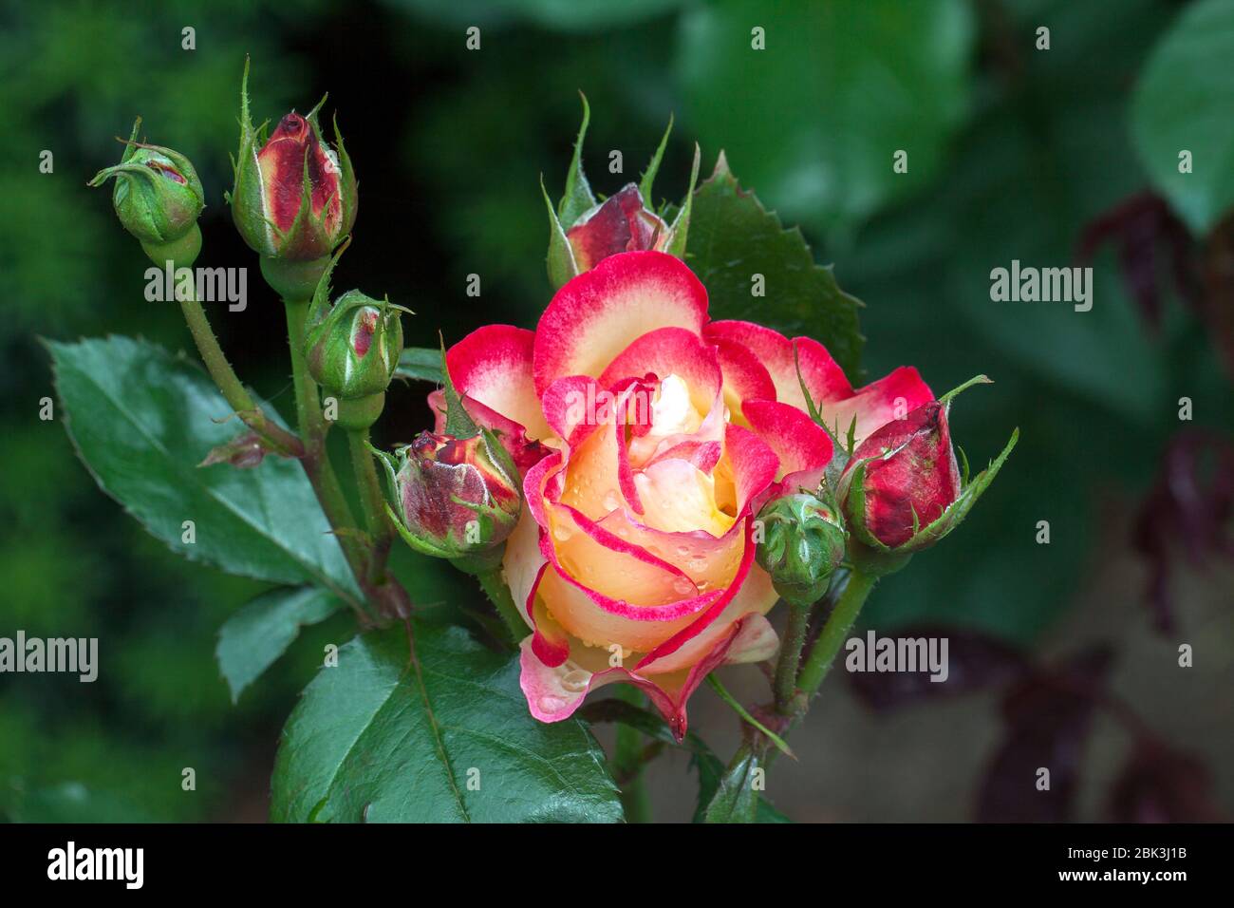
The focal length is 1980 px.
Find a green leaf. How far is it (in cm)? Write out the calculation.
Position in the image: (433, 742)
Edge pixels: (288, 724), (604, 761)
Apparent span = sqrt((604 - 288)^2 + (761 - 724)^2) = 318 px
Physical span ≈ 4.6 cm
Depth = focal length * physical span / apparent span = 1980 * 4.6 / 318 = 28.6 cm
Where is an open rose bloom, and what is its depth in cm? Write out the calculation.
Position in the image: (653, 473)
Edge pixels: (568, 714), (690, 274)
Apparent span = sqrt((690 - 568)^2 + (714 - 274)^2) = 457 px
Physical span ≈ 6.3 cm
Depth = focal length * physical span / apparent span = 1980 * 6.3 / 457 = 27.3 cm
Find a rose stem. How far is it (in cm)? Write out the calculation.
Position in the image: (317, 447)
Edge pixels: (285, 299), (369, 593)
Apparent span = sqrt((369 - 285)^2 + (593 - 299)^2) = 306 px
Physical span ≈ 4.6 cm
Depth = focal length * physical span / apparent span = 1980 * 4.6 / 306 = 29.8 cm
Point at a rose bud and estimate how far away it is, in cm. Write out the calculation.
Position in the image: (291, 188)
Edge pixels: (247, 65), (307, 294)
Apparent span = sqrt((307 - 247)^2 + (294 - 65)^2) = 237 px
Physical span ≈ 3.4 cm
Depth = focal length * physical span / apparent span = 1980 * 3.4 / 237 = 28.4 cm
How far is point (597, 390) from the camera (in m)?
0.274
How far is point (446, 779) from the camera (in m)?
0.282
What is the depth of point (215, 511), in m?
0.348
